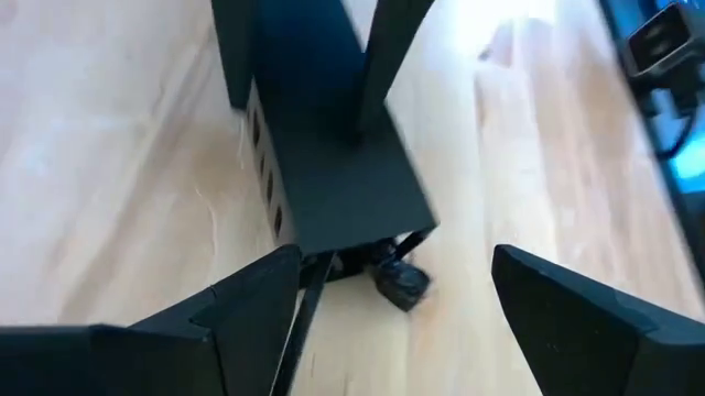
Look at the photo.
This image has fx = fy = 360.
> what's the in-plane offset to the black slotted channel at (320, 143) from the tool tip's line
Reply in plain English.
In the wrist camera view, aligning the jaws with the black slotted channel at (320, 143) takes a move of 2.4 cm to the left and 2.9 cm up.
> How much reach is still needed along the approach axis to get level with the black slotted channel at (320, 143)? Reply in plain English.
The along-axis distance from the fingertips to the black slotted channel at (320, 143) works out to 4.2 cm.
